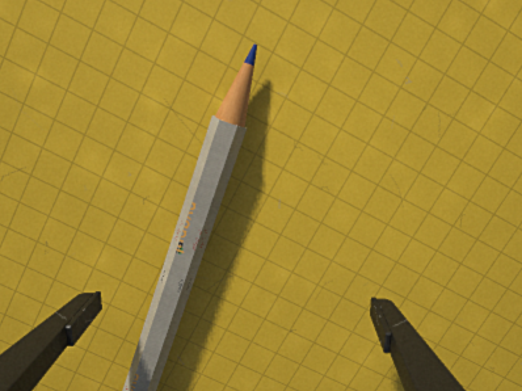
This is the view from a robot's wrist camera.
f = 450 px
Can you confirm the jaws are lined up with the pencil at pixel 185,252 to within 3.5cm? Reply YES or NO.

YES.

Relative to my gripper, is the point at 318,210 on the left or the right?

right

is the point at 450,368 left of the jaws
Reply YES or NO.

NO.

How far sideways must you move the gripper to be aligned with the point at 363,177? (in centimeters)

From here, 3cm to the right.

